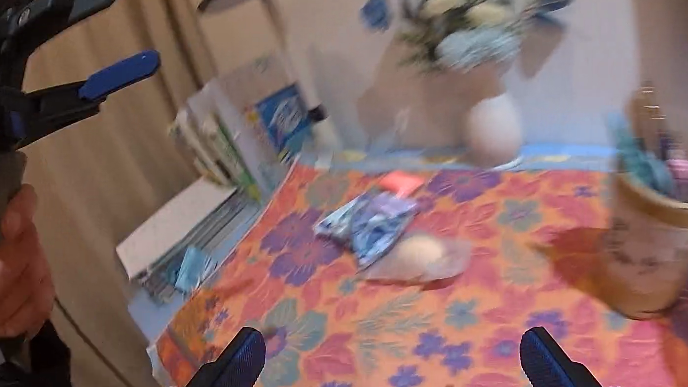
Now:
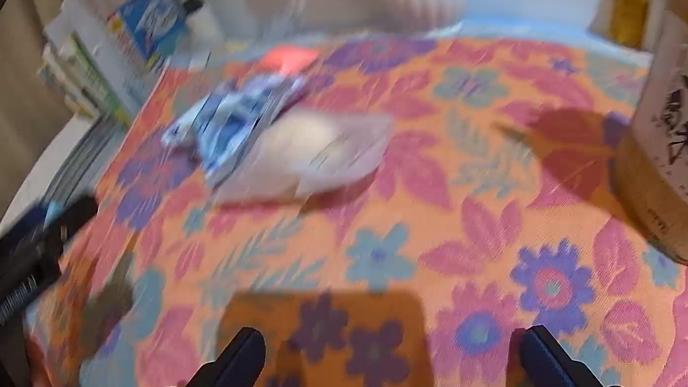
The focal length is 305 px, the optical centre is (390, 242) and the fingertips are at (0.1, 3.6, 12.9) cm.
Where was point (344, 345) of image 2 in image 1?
[441, 352]
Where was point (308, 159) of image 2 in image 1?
[428, 263]
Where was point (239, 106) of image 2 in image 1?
[383, 222]
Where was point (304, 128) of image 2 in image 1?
[426, 245]
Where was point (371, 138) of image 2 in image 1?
[461, 253]
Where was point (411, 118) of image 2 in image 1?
[483, 238]
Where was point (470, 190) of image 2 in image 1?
[510, 281]
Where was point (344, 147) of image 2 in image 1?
[447, 258]
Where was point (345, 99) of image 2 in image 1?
[443, 220]
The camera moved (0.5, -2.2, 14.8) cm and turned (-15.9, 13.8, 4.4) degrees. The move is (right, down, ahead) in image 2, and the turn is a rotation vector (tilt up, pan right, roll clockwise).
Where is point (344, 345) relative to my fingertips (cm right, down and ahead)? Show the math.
In image 1: (441, 352)
Lens distortion: too large to triangulate
Depth ≈ 12.0 cm
Right of the camera ≈ -1.9 cm
Down from the camera ≈ 4.3 cm
Offset = (right, down, depth) - fingertips = (-1.9, 4.3, 12.0) - (0.1, 3.6, 12.9) = (-2.0, 0.7, -0.9) cm
Between the fingers? yes
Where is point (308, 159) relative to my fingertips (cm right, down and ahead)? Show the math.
In image 1: (428, 263)
Lens distortion: too large to triangulate
Depth ≈ 13.6 cm
Right of the camera ≈ -3.9 cm
Down from the camera ≈ -3.9 cm
Offset = (right, down, depth) - fingertips = (-3.9, -3.9, 13.6) - (0.1, 3.6, 12.9) = (-4.0, -7.5, 0.7) cm
Between the fingers? no
